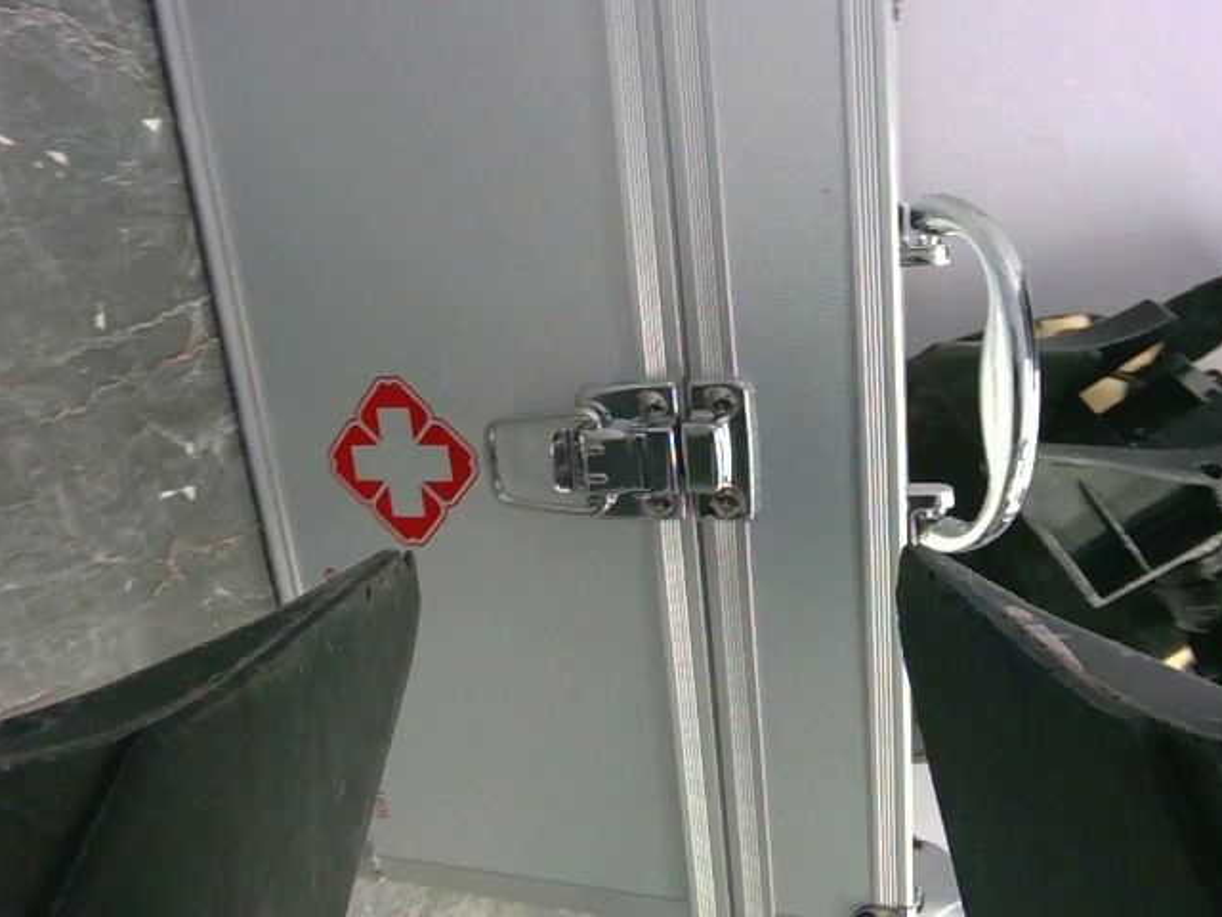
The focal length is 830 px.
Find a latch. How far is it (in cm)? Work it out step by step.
Location: (648, 449)
Edge pixels: (488, 456), (753, 450)
Apparent size = √((753 − 488)² + (456 − 450)²) = 265 px
Actual size ≈ 6.0 cm
Distance from the camera = focal length × actual size / apparent size = 830 × 6.0 / 265 = 18.8 cm
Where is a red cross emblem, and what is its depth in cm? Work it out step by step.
Location: (400, 457)
Edge pixels: (354, 415), (450, 507)
Apparent size = √((450 − 354)² + (507 − 415)²) = 133 px
Actual size ≈ 3.2 cm
Distance from the camera = focal length × actual size / apparent size = 830 × 3.2 / 133 = 20.0 cm
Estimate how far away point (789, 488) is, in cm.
17.3
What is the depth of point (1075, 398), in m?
0.382
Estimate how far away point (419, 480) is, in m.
0.195
